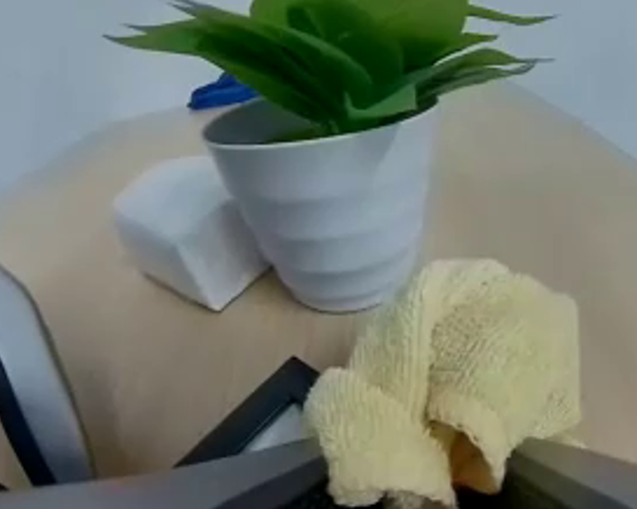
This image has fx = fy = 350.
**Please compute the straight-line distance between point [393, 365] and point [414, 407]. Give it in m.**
About 0.011 m

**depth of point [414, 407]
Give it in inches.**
About 2.8 in

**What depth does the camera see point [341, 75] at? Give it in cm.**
About 11.1 cm

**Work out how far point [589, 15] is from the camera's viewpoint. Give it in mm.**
About 548 mm

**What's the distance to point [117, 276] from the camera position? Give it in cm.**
About 26.7 cm

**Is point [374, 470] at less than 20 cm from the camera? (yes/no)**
Yes

